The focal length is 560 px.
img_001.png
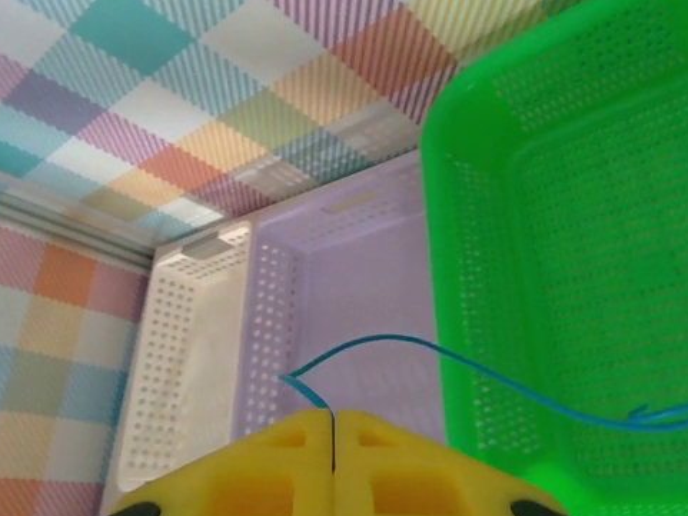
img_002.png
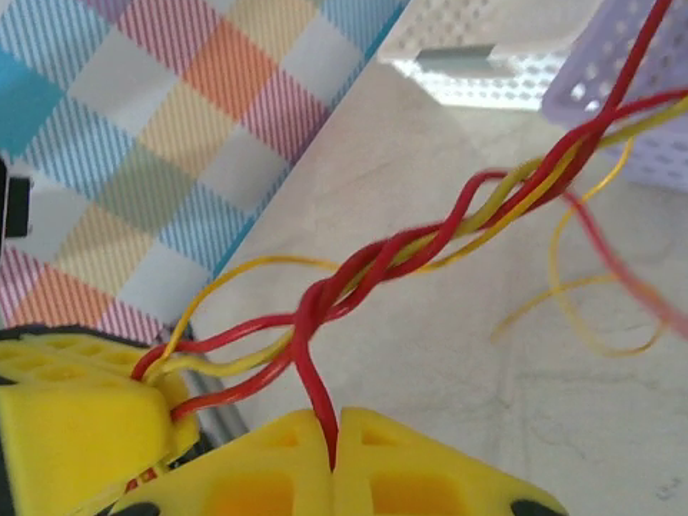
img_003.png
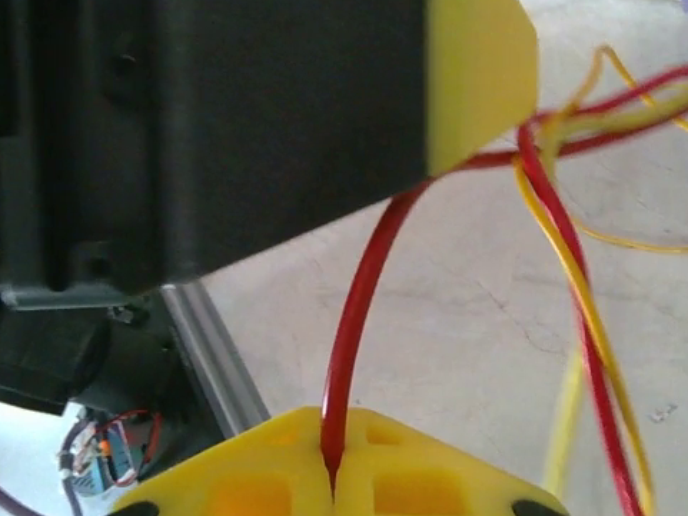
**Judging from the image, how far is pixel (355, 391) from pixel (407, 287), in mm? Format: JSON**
{"estimate_mm": 69}

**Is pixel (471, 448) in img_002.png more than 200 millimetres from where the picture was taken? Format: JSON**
{"estimate": true}

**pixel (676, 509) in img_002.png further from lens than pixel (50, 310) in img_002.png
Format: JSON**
{"estimate": false}

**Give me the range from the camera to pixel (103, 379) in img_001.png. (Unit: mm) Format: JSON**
{"estimate_mm": 918}

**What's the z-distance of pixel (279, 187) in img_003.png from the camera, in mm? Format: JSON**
{"estimate_mm": 67}

